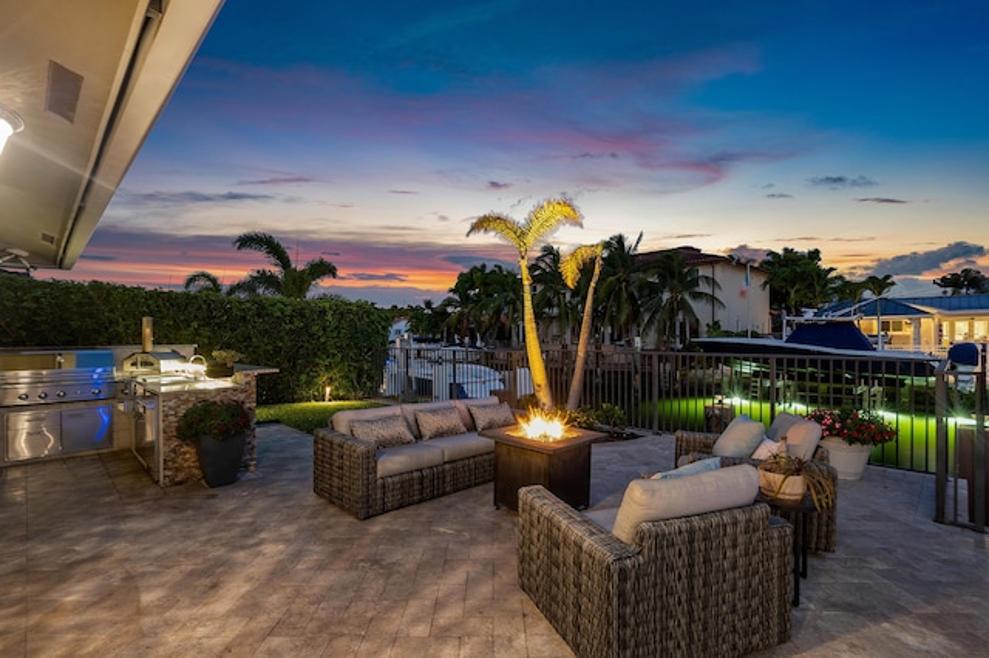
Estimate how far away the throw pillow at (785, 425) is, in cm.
426.2
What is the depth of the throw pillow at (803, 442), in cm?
381.1
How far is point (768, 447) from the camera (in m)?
3.75
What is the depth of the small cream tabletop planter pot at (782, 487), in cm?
291.2
